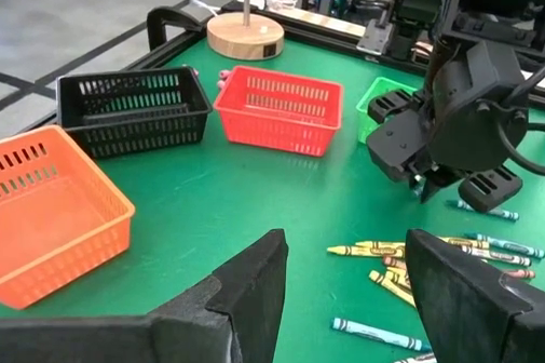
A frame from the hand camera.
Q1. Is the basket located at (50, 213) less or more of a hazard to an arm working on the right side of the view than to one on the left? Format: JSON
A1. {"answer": "less"}

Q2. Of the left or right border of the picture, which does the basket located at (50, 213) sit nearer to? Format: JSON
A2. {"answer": "left"}

